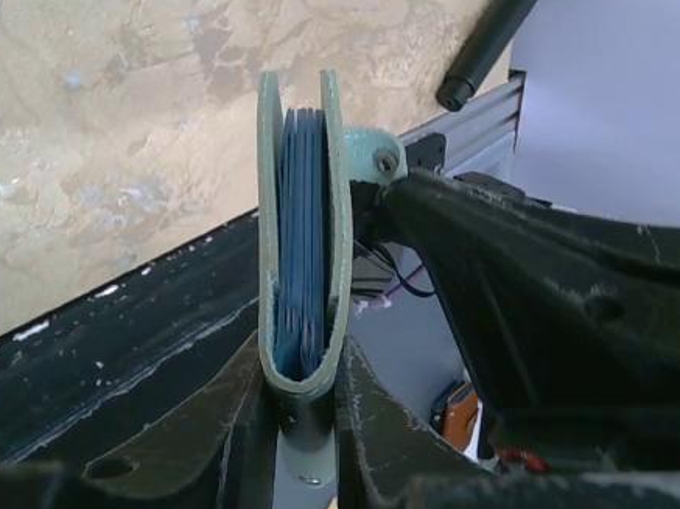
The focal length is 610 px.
### Quick check: how far is the spot at [616, 226] from the spot at [189, 184]? Report lengths in centimeters. No need to be exact. Digits only.
25

### Depth ordering question: the spot at [293, 182] in front of the spot at [564, 263] relative to the camera? Yes or no?
Yes.

### What's nearer the camera in this picture, the spot at [189, 184] or the spot at [2, 459]?
spot at [2, 459]

### What's the camera depth reading for the spot at [578, 133]? Report lengths in centimeters. No need to be exact. Digits only.
70

### How much distance lies between the spot at [578, 133] and the spot at [2, 459], point to point? Report lengths in centimeters. No need to be exact. Digits only.
64

